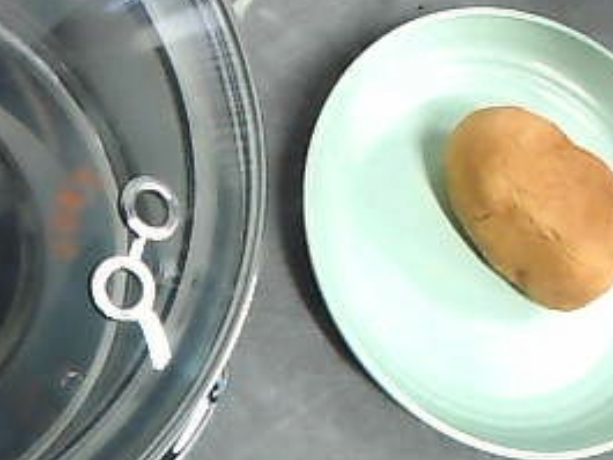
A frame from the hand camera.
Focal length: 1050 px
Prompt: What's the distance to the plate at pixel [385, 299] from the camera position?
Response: Roughly 445 mm from the viewpoint.

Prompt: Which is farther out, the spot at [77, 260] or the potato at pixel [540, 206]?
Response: Looks like the potato at pixel [540, 206].

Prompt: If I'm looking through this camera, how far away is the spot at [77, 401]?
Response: Somewhere near 339 mm.

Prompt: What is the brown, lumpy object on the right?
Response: A potato

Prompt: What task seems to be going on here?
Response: Handling food, perhaps moving a potato

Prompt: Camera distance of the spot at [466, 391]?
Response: The spot at [466, 391] sits about 442 mm away.

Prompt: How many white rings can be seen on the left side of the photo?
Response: Two

